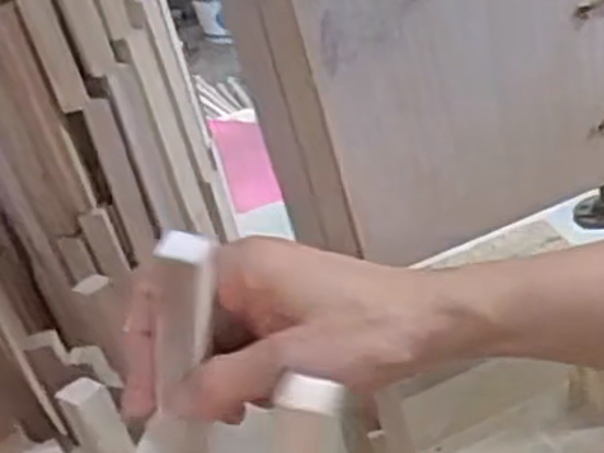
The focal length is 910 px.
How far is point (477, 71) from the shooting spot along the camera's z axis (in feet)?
1.603

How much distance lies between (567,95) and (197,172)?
330mm

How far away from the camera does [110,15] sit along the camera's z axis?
68.2 cm

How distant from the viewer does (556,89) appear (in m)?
0.509

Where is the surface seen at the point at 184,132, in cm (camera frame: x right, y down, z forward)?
(-8.0, -7.1, 74.8)

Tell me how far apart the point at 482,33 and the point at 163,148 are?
0.316 metres

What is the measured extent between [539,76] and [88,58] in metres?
0.321

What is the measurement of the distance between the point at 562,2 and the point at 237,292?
0.772 feet

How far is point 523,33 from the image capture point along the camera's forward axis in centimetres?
48.8

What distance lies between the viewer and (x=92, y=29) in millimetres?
674

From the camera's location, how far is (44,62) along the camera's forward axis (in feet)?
2.200

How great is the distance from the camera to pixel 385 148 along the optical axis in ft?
1.609

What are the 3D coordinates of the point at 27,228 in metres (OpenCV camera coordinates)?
(-0.188, 0.003, 0.752)

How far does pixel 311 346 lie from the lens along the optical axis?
1.332 feet

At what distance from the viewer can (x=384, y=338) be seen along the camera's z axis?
0.404 meters

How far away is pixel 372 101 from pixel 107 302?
0.791 feet

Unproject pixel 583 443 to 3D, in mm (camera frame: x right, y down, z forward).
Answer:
(210, 165, 657)
